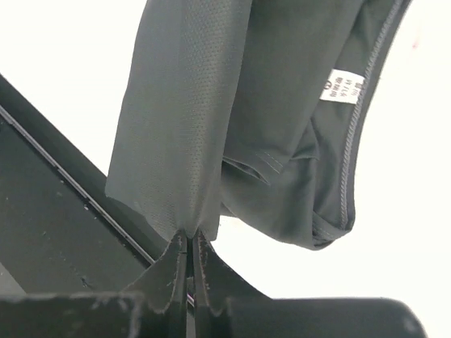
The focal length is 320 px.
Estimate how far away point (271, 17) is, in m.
0.23
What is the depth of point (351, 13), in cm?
23.0
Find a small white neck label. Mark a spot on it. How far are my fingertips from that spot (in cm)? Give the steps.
Where the fingertips would meet: pixel (188, 235), depth ≈ 14.9 cm
Small white neck label: pixel (343, 85), depth ≈ 23.8 cm
Ahead = object depth - fingertip depth = 23.8 - 14.9 = 8.9 cm
Right of the fingertips ≈ 11.8 cm
Down from the fingertips ≈ -10.4 cm
Straight-line distance = √(ahead² + right² + down²) = √(8.9² + 11.8² + (-10.4)²) = 18.1 cm
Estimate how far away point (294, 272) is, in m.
0.26
